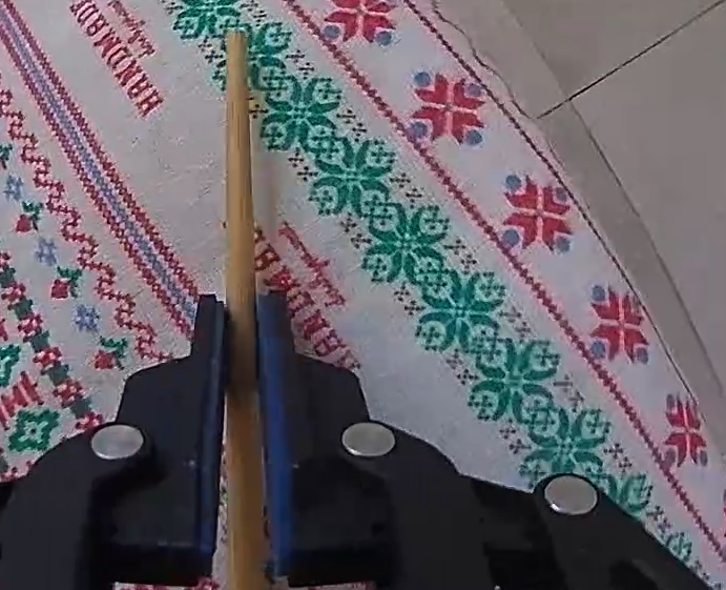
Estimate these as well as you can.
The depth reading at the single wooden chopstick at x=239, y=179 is 5 inches.
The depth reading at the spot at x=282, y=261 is 5 inches.
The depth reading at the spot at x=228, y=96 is 5 inches.
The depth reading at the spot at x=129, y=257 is 5 inches.
